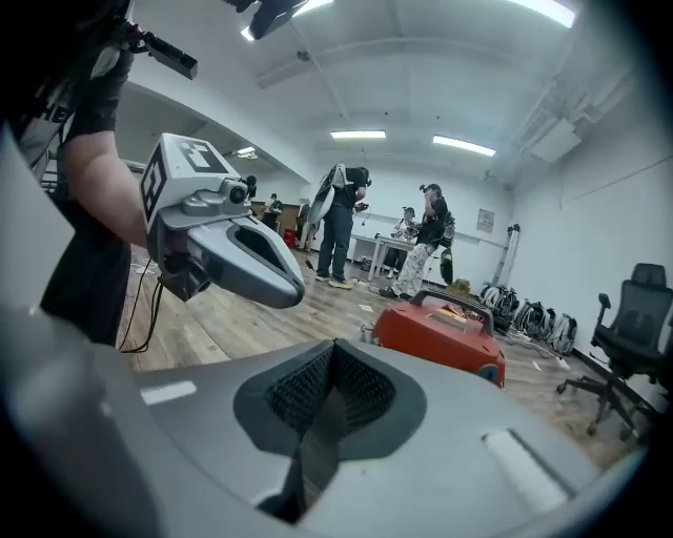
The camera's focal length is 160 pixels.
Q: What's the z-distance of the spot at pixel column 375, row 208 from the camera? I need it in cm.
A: It's about 422.6 cm away.
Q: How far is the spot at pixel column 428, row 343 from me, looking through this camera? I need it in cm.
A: Around 17.2 cm.
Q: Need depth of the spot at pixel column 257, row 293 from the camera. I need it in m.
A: It's 0.115 m away.
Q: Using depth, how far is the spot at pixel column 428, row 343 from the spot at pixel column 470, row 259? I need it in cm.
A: My estimate is 457.2 cm.
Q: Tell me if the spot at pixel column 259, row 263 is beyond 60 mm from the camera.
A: Yes
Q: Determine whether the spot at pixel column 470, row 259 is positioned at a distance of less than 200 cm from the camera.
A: No
